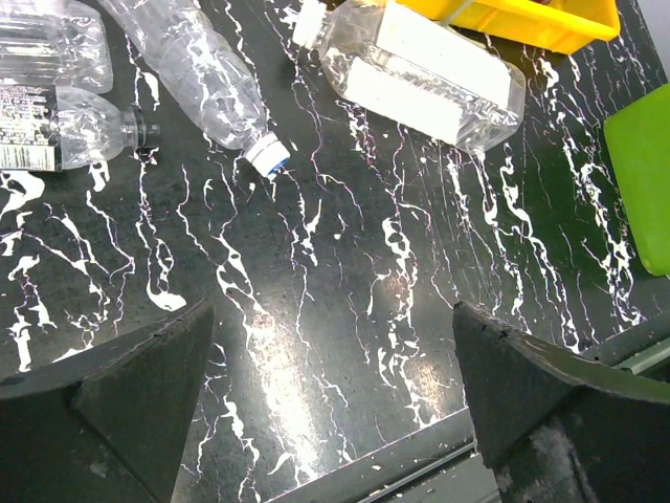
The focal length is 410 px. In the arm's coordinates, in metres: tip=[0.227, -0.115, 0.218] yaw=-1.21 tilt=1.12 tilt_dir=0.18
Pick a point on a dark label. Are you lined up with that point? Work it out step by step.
Dark label: pixel (28, 109)
Where the gripper would land, going straight down: (245, 330)
Error right in the image ≈ -0.156 m
Error up in the image ≈ 0.135 m
Image right, in the arm's axes = (cos(yaw), sin(yaw)) = (cos(-1.21), sin(-1.21)) = (0.353, -0.936)
Image up, in the arm's axes = (-sin(yaw), cos(yaw)) = (0.936, 0.353)
Move = error right * image right + error up * image up = -0.156 * (0.353, -0.936) + 0.135 * (0.936, 0.353) = (0.071, 0.194) m
Target = tip + move = (0.227, -0.115) + (0.071, 0.194) = (0.298, 0.079) m
Length of the move = sqrt(0.071^2 + 0.194^2) = 0.207 m
Lined up (within 0.02 m)? 0.207 >= 0.02, so no
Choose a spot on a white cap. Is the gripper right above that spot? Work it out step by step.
White cap: pixel (310, 20)
Where the gripper would land, going straight down: (245, 330)
Error right in the image ≈ 0.032 m
Error up in the image ≈ 0.266 m
Image right, in the arm's axes = (cos(yaw), sin(yaw)) = (cos(-1.21), sin(-1.21)) = (0.353, -0.936)
Image up, in the arm's axes = (-sin(yaw), cos(yaw)) = (0.936, 0.353)
Move = error right * image right + error up * image up = 0.032 * (0.353, -0.936) + 0.266 * (0.936, 0.353) = (0.260, 0.064) m
Target = tip + move = (0.227, -0.115) + (0.260, 0.064) = (0.487, -0.051) m
Length of the move = sqrt(0.260^2 + 0.064^2) = 0.268 m
Lined up (within 0.02 m)? 0.268 >= 0.02, so no
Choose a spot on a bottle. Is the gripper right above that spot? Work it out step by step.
Bottle: pixel (392, 62)
Where the gripper would land, going straight down: (245, 330)
Error right in the image ≈ 0.101 m
Error up in the image ≈ 0.227 m
Image right, in the arm's axes = (cos(yaw), sin(yaw)) = (cos(-1.21), sin(-1.21)) = (0.353, -0.936)
Image up, in the arm's axes = (-sin(yaw), cos(yaw)) = (0.936, 0.353)
Move = error right * image right + error up * image up = 0.101 * (0.353, -0.936) + 0.227 * (0.936, 0.353) = (0.248, -0.014) m
Target = tip + move = (0.227, -0.115) + (0.248, -0.014) = (0.475, -0.129) m
Length of the move = sqrt(0.248^2 + (-0.014)^2) = 0.248 m
Lined up (within 0.02 m)? 0.248 >= 0.02, so no
